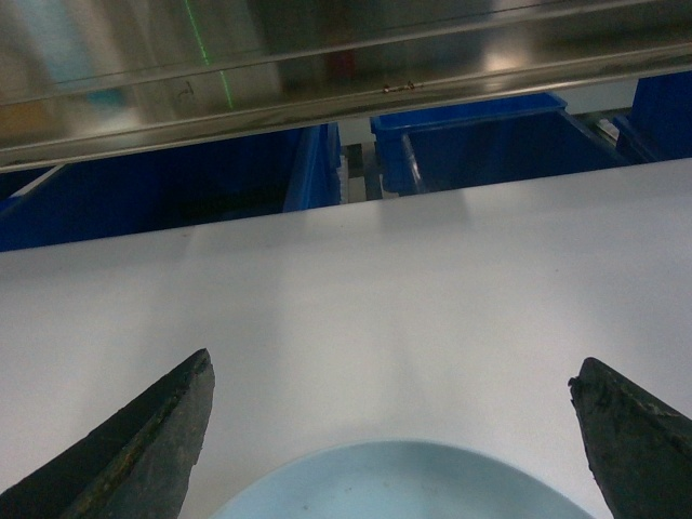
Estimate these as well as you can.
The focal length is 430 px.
Which one is more in the foreground, the blue plate seen at (400, 480) or point (455, 298)?
blue plate seen at (400, 480)
Report the depth value at point (308, 217). Measure in centimeters. Leave out the unit.
29
Give me the depth of point (416, 237). Measure in centimeters. Leave out the unit.
26
Say the depth of point (451, 407). Measure in centimeters. Leave out the unit.
19
Checking: how far is point (603, 349) from my camera right now, in centimeters? Leave out the unit.
20
Check whether the distance from the camera to point (657, 403) is below 20 centimetres. Reply YES or NO.
YES.
If you measured straight from the blue plate seen at (400, 480) to point (451, 407) with a ruler, what would you get, in centimeters? Leave out the unit.
4
Estimate the distance between the camera and point (457, 386). Measure in centimeters. Leave out the unit.
20
